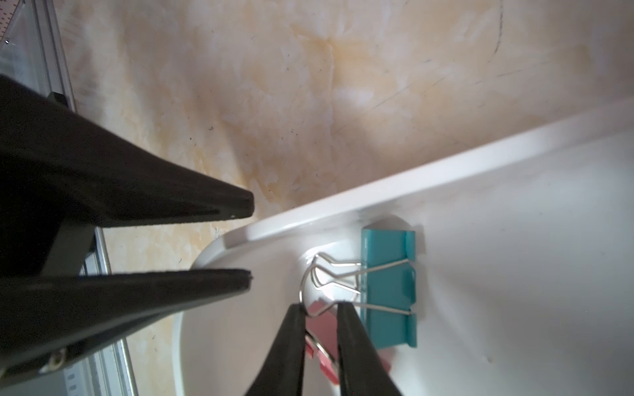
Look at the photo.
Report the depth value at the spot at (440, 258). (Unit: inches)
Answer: roughly 4.4 inches
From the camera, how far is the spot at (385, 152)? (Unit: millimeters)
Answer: roughly 127 millimeters
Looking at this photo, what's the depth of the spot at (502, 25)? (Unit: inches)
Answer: roughly 4.2 inches
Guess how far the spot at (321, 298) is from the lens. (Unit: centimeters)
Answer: roughly 13.7 centimeters
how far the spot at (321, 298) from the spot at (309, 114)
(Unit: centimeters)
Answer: roughly 11.0 centimeters
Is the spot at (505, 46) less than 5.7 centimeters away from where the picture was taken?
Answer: no
